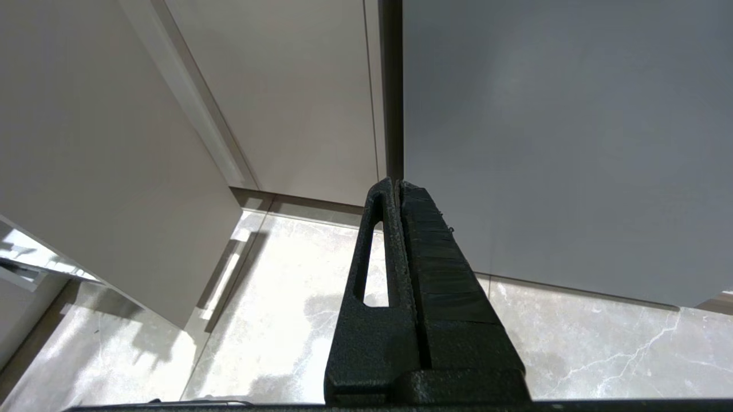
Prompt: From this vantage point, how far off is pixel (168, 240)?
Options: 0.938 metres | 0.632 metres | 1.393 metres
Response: 0.632 metres

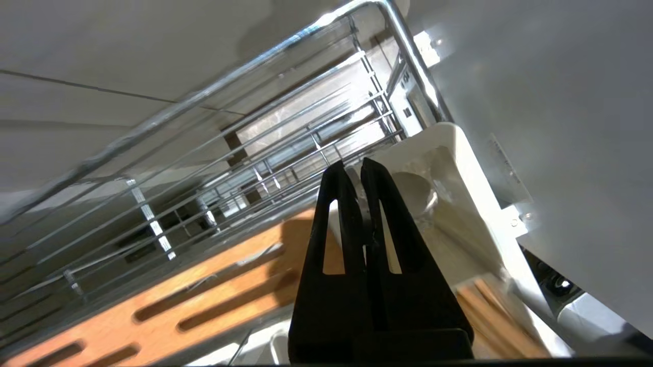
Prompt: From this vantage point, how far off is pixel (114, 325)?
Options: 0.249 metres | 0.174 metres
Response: 0.174 metres

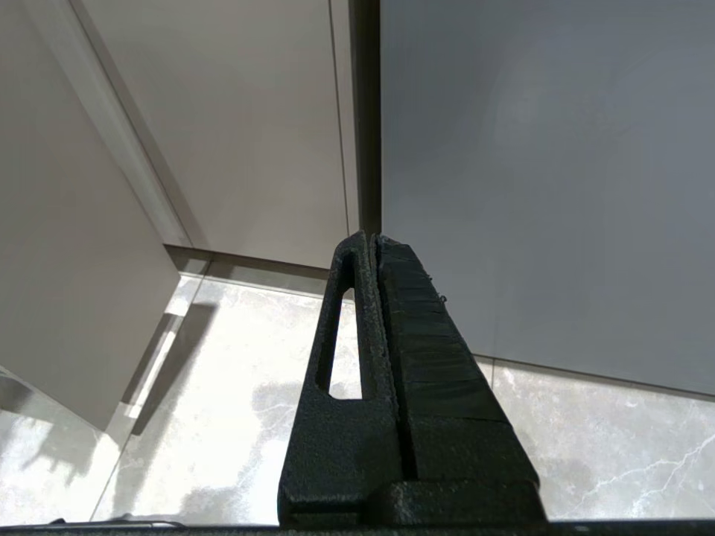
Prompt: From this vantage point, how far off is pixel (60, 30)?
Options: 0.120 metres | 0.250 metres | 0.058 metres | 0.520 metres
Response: 0.520 metres

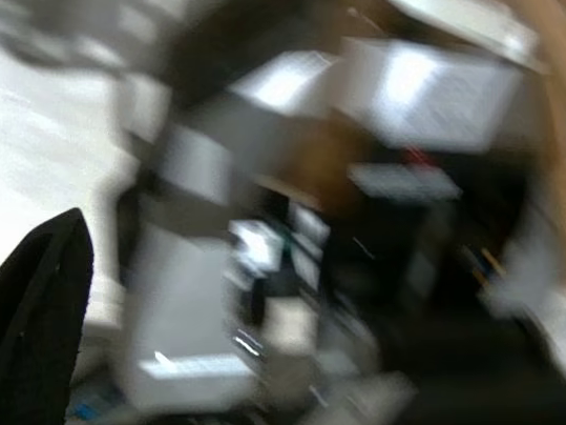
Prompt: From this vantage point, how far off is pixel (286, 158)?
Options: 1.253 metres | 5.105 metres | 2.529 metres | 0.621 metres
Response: 0.621 metres

